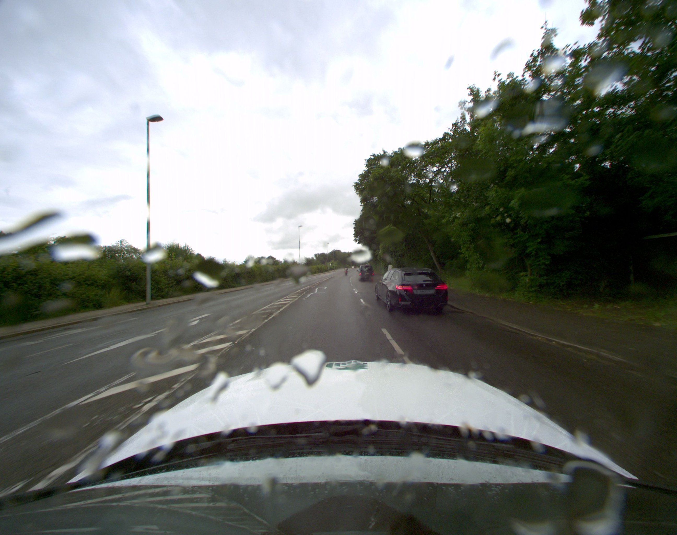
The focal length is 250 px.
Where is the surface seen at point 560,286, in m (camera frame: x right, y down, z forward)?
(7.88, 0.72, 9.17)

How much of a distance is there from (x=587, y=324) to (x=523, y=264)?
6512 millimetres

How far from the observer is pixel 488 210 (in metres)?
9.70

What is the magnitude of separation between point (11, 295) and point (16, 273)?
2.53 feet

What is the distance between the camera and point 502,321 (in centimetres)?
672

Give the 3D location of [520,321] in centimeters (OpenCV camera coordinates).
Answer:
(451, 140, 645)

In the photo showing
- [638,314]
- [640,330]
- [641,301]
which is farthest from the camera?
[641,301]

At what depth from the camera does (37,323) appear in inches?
354

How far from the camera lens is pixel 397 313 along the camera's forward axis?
299 inches

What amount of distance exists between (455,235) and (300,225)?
4180 centimetres

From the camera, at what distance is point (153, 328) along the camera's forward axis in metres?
7.28

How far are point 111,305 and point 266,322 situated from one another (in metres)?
11.3

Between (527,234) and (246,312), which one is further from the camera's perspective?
(527,234)

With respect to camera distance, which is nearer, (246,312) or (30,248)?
(246,312)

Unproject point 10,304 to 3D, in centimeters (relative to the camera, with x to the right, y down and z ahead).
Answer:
(-1161, 133, 883)

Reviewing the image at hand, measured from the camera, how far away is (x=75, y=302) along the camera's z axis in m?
11.2

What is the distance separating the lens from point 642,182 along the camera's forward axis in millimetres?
9378

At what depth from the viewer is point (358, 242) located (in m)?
52.5

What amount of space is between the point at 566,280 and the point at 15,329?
60.1 ft

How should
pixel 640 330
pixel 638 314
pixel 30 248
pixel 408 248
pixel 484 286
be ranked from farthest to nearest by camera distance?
pixel 408 248 → pixel 30 248 → pixel 484 286 → pixel 638 314 → pixel 640 330

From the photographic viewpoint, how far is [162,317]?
366 inches

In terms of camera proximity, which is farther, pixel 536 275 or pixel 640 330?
pixel 536 275

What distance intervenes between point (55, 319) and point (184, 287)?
9.47m
